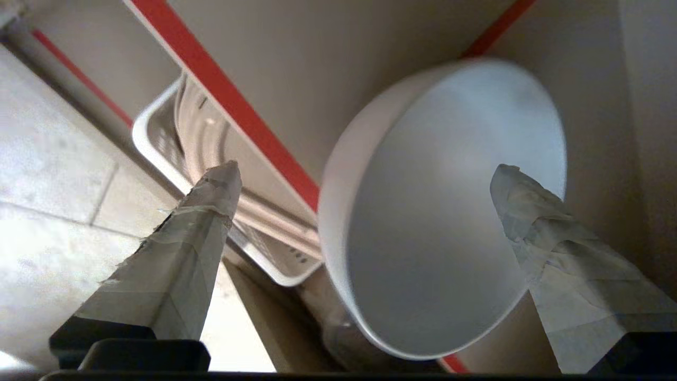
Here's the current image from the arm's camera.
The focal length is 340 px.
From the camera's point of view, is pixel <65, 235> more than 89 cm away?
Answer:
no
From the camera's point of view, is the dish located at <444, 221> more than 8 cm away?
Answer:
yes
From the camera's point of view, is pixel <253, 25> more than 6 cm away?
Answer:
yes
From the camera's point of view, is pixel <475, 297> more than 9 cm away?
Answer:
yes
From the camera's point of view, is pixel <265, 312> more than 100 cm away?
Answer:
no
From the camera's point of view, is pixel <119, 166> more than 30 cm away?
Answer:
yes
